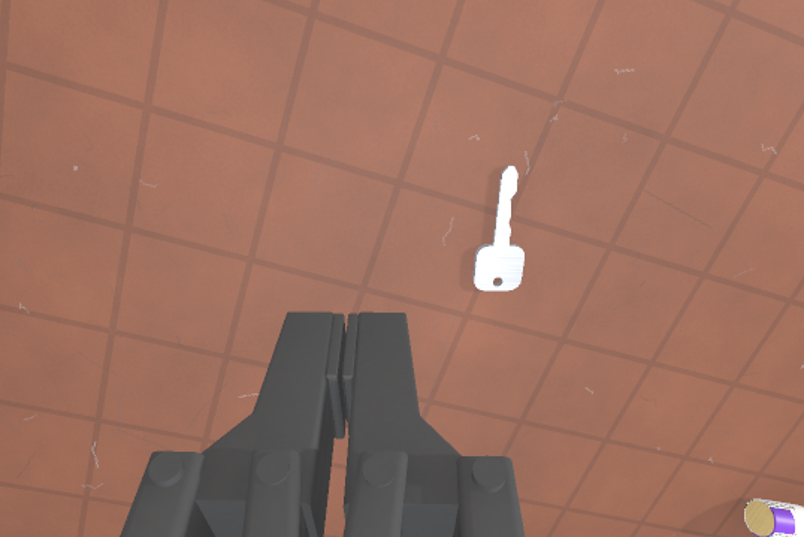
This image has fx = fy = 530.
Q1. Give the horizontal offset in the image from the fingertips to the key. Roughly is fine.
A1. Right 0.05 meters

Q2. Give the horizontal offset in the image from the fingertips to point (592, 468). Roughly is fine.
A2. Right 0.11 meters

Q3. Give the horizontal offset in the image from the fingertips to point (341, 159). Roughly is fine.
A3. Left 0.01 meters

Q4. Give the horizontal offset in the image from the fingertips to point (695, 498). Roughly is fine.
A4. Right 0.16 meters

